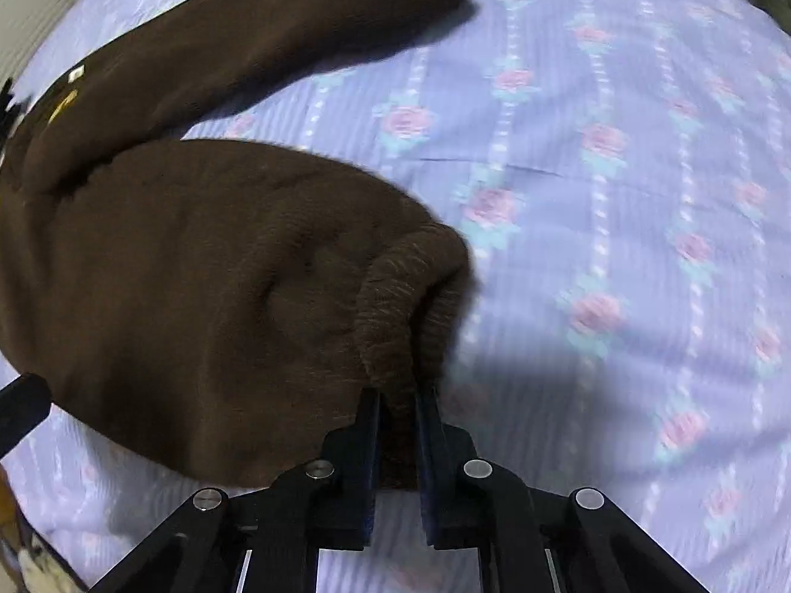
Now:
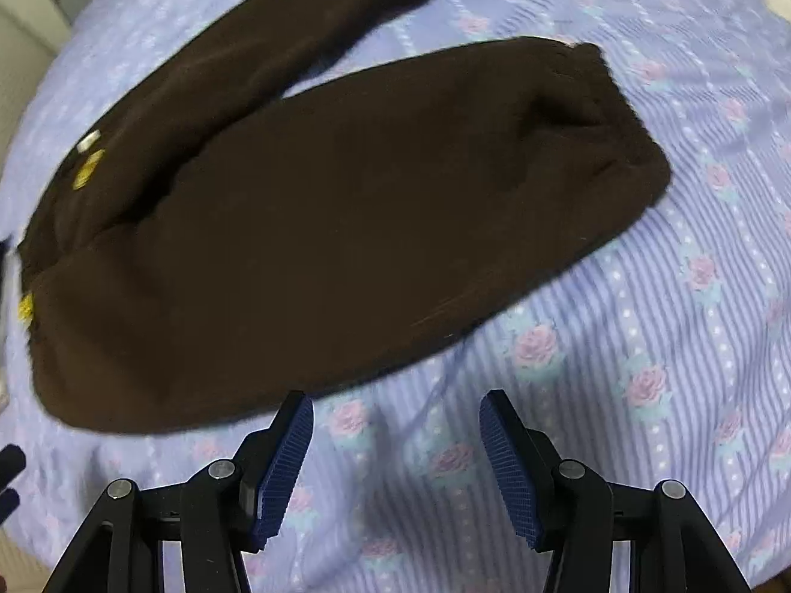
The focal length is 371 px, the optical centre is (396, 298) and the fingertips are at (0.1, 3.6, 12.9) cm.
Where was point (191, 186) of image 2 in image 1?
[90, 195]
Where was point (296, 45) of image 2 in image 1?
[210, 77]
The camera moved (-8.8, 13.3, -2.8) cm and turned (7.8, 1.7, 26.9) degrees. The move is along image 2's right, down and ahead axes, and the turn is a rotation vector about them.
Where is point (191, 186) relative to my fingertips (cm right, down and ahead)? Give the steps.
Same point in image 1: (90, 195)
Lens distortion: too large to triangulate
Depth by eye: about 20.5 cm
Right of the camera: about -13.3 cm
Down from the camera: about -7.3 cm
Offset = (right, down, depth) - fingertips = (-13.3, -7.3, 20.5) - (0.1, 3.6, 12.9) = (-13.4, -10.9, 7.6) cm
Would the fingertips close on that exact spot? no
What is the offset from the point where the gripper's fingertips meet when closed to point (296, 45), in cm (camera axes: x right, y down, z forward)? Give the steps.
Same point in image 1: (210, 77)
Lens distortion: too large to triangulate
Depth by eye: about 20.7 cm
Right of the camera: about -7.0 cm
Down from the camera: about -17.7 cm
Offset = (right, down, depth) - fingertips = (-7.0, -17.7, 20.7) - (0.1, 3.6, 12.9) = (-7.1, -21.3, 7.8) cm
Would the fingertips close on that exact spot? no
